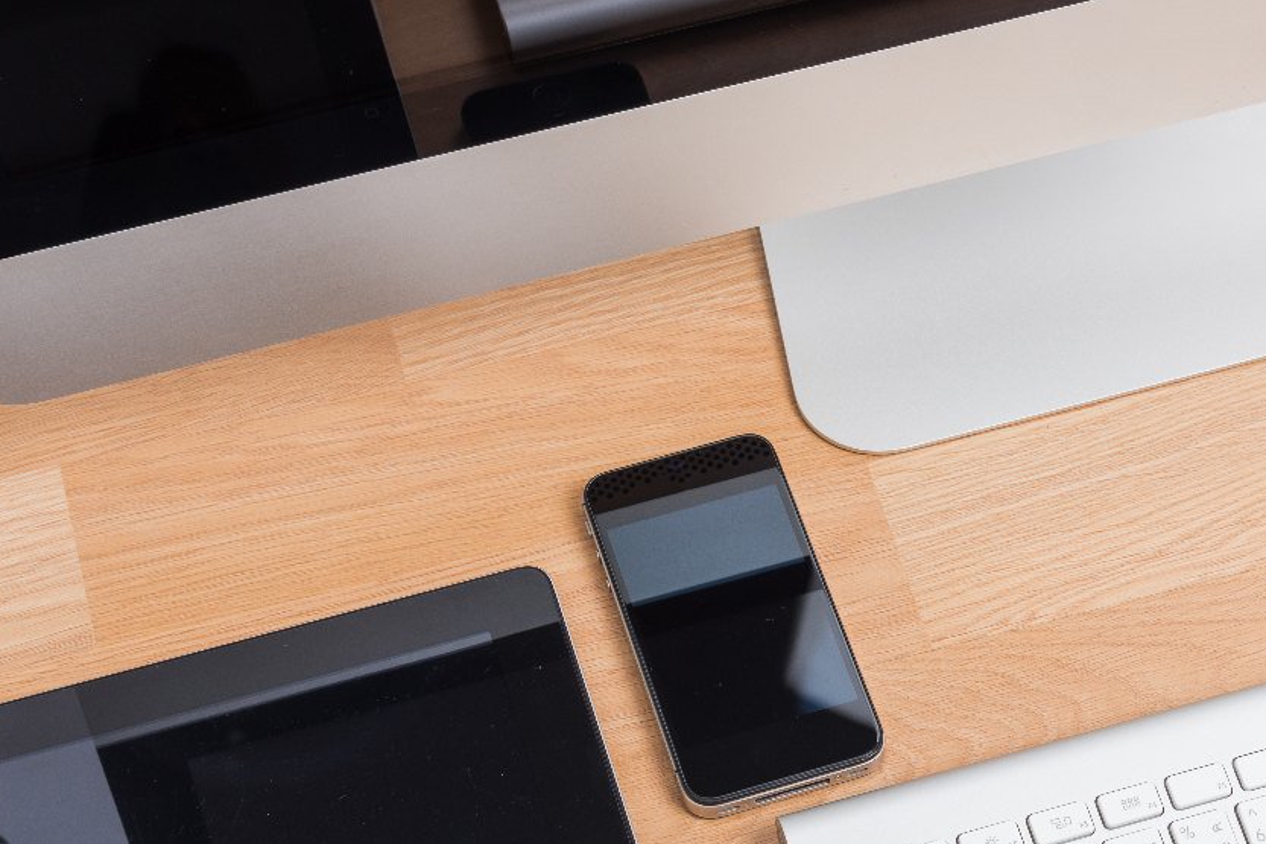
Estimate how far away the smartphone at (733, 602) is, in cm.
70.6
